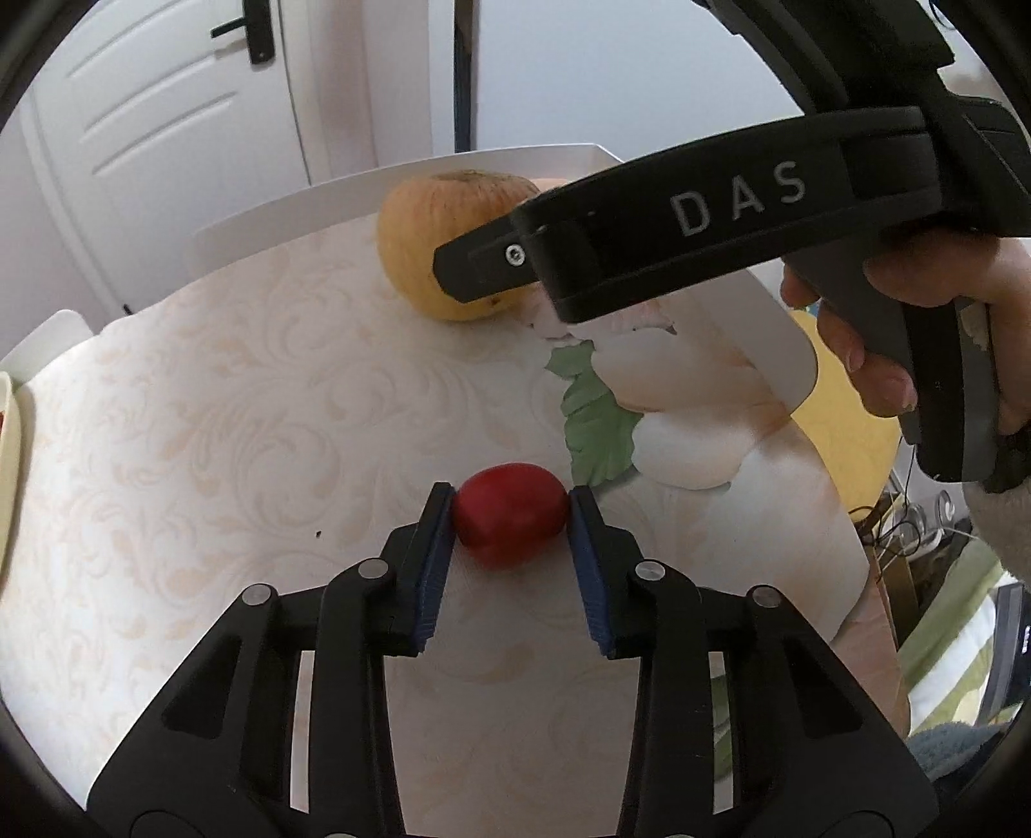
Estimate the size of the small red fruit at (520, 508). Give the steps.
Physical span ≈ 3.4 cm
Edge pixels: (457, 537), (565, 488)
Span in pixels = √((565 − 457)² + (537 − 488)²) = 119 px
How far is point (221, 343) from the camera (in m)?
0.157
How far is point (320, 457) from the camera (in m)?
0.130
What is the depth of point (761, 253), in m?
0.049
